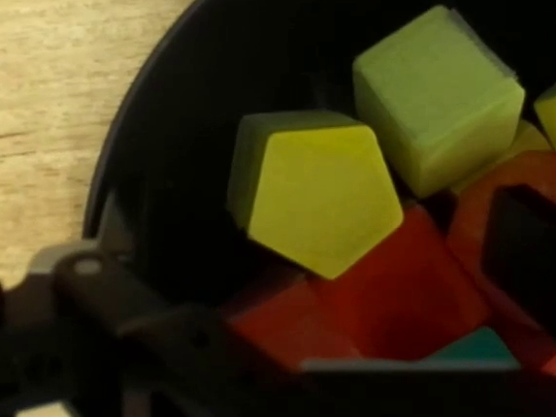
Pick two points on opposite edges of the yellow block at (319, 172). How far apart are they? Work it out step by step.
True size ≈ 3.9 cm
Edges: (306, 268), (328, 112)
Size in the image = sqrt((328 - 306)^2 + (268 - 112)^2) = 158 px
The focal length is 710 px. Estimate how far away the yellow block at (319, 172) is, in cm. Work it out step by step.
Distance from the camera = focal length * true size / size in the image = 710 * 3.9 / 158 = 17.5 cm
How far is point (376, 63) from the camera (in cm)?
17.8
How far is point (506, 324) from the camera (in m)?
0.169
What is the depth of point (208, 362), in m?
0.087
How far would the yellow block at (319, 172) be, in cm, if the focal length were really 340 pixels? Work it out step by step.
Distance from the camera = focal length * true size / size in the image = 340 * 3.9 / 158 = 8.4 cm
